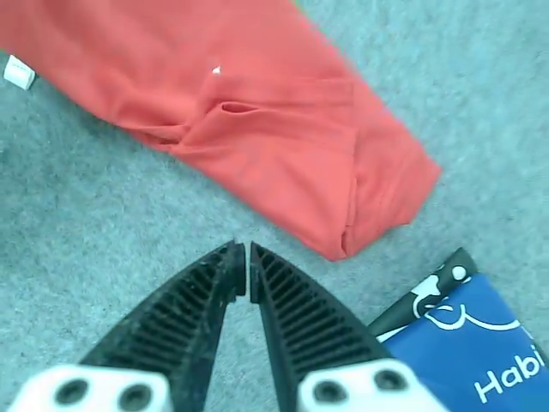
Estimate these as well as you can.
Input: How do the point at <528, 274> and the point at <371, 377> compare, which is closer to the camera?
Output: The closer one is the point at <371, 377>.
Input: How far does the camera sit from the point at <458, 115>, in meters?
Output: Close to 0.31 m.
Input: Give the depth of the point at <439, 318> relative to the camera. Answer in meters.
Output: Roughly 0.27 m from the viewpoint.
